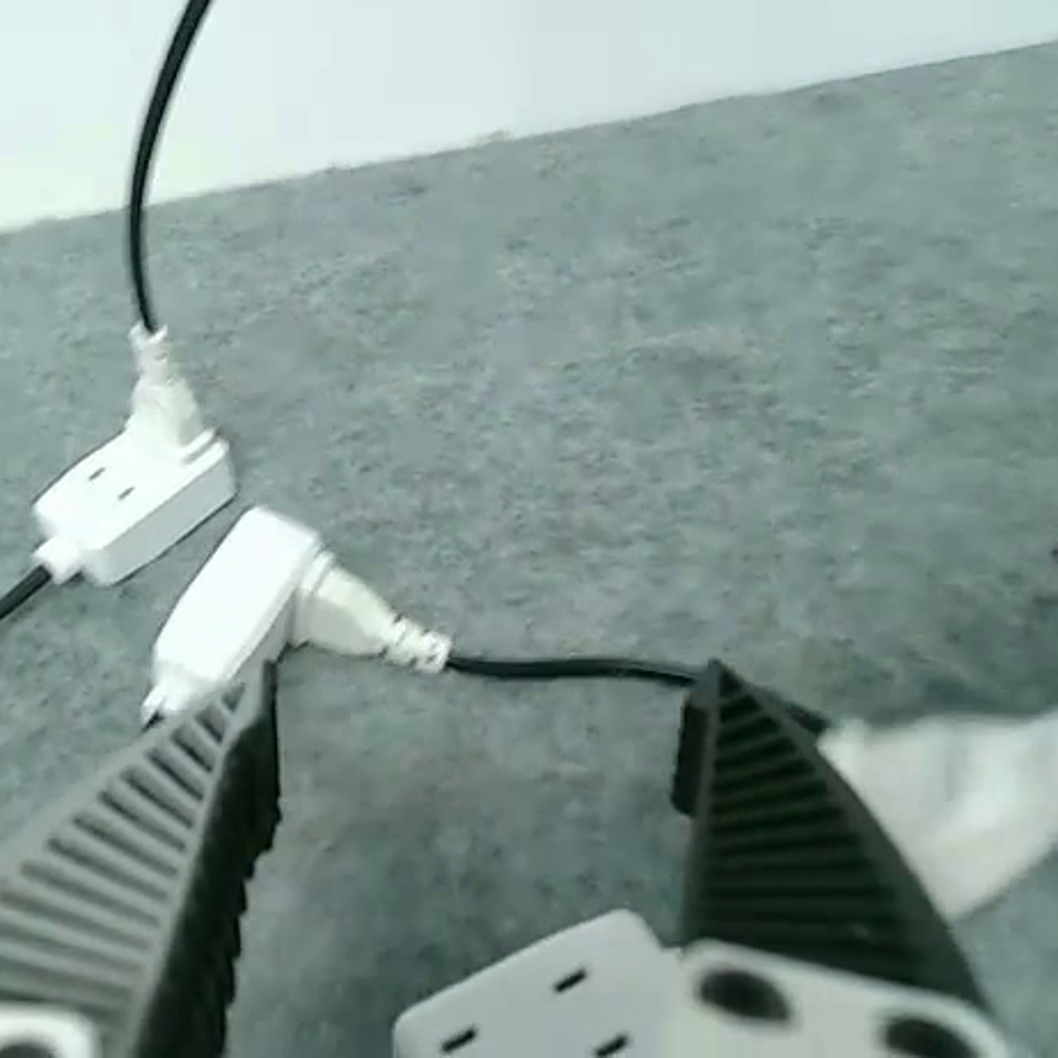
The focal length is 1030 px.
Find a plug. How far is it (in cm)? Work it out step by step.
Position in the image: (161, 475)
Opposite edges: (97, 449), (212, 513)
Apparent size = sqrt((212 - 97)^2 + (513 - 449)^2) = 132 px
True size ≈ 3.6 cm
Distance from the camera = focal length * true size / apparent size = 1030 * 3.6 / 132 = 28.1 cm
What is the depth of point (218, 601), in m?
0.23
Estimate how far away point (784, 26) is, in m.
0.47
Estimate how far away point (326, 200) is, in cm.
43.2
